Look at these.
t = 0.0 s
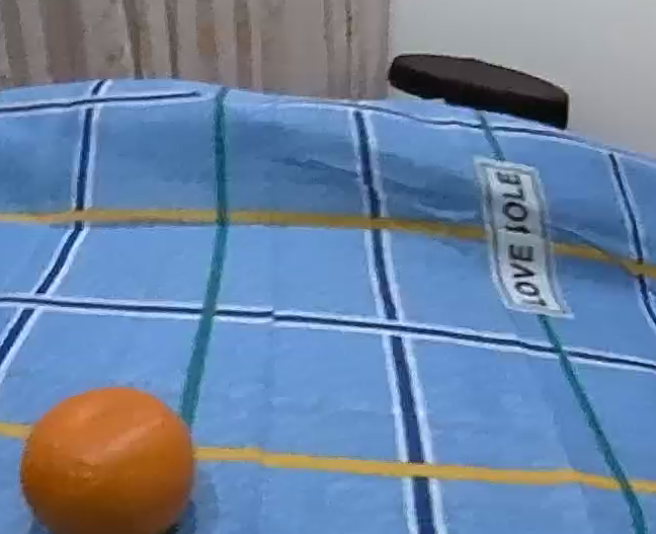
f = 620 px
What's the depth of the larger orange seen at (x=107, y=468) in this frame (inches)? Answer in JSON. {"estimate_in": 5.4}
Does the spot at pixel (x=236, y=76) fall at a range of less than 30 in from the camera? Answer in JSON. {"estimate": false}
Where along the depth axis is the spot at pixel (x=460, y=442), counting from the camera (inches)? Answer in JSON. {"estimate_in": 7.8}
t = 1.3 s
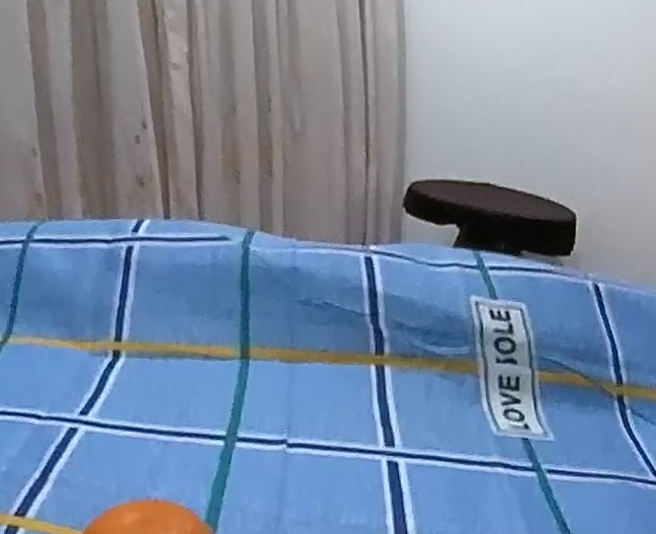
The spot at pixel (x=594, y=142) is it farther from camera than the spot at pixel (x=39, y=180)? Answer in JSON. {"estimate": true}
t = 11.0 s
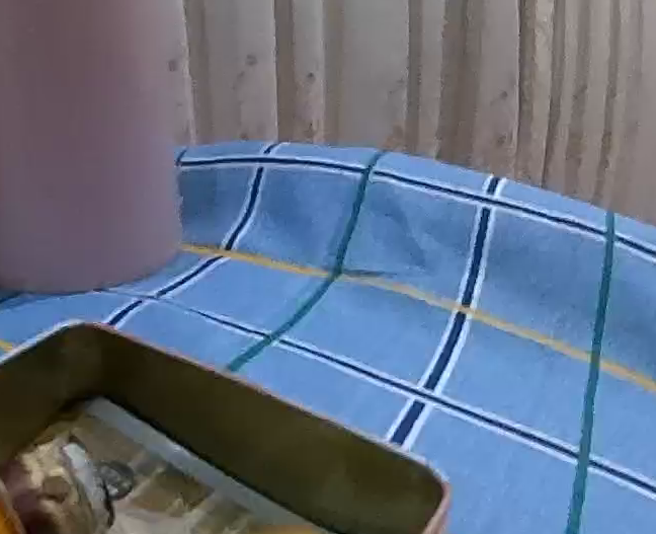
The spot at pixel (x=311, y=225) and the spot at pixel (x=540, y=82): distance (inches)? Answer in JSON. {"estimate_in": 47.9}
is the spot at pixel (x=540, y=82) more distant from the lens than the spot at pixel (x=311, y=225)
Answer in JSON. {"estimate": true}
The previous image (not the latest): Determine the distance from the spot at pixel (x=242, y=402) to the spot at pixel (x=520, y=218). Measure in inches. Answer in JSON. {"estimate_in": 70.5}
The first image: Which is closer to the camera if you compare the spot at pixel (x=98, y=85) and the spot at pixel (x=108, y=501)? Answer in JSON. {"estimate": "spot at pixel (x=108, y=501)"}
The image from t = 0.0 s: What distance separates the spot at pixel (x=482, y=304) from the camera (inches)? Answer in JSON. {"estimate_in": 11.2}
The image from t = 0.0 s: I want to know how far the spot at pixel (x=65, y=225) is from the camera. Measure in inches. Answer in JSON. {"estimate_in": 12.2}
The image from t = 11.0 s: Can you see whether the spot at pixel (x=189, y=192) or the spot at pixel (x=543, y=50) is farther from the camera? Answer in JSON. {"estimate": "spot at pixel (x=543, y=50)"}
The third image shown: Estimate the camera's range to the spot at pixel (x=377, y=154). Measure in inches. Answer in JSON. {"estimate_in": 16.4}
